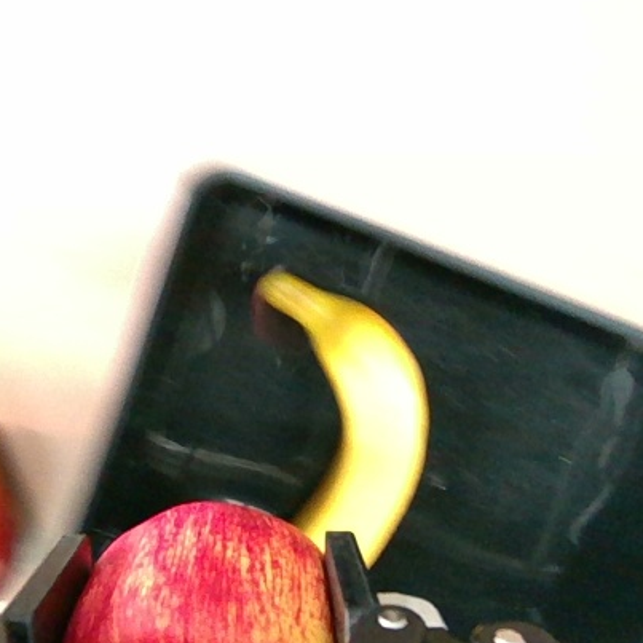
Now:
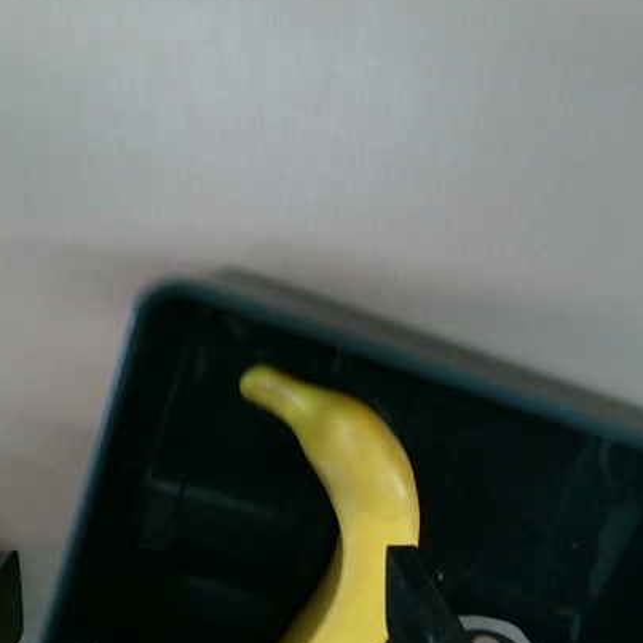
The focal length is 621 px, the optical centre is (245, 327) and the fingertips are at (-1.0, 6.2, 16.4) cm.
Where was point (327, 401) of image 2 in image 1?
[346, 309]
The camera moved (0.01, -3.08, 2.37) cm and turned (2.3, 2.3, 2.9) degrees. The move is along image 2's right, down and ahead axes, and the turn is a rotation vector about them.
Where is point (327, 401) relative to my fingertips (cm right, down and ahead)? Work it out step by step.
Same point in image 1: (346, 309)
Lens distortion: small
Without the rotation = (346, 309) rotated by (-2.3, -2.3, -2.9) degrees = (320, 330)
Parallax in y = 330 - 401 = -71 px
Pixels from centre = 330 - 327 = 3 px
Depth = (focal length * move down - pixels from centre * move ahead) / parallax = (621 * (-3.08) - 3 * 2.37) / (-71) = (-1912.68 - 7.11) / (-71) = -1919.79 / (-71) = 27.0 cm
Right of the camera = (x - centre x) * depth / focal length = (327 - 245) * 27.0 / 621 = 3.6 cm
Down from the camera = (y - centre y) * depth / focal length = (401 - 327) * 27.0 / 621 = 3.2 cm
From the fingertips = (right, down, depth) - fingertips = (3.6, 3.2, 27.0) - (-1.0, 6.2, 16.4) = (4.6, -3.0, 10.6) cm
Is that point where the fingertips would close? no
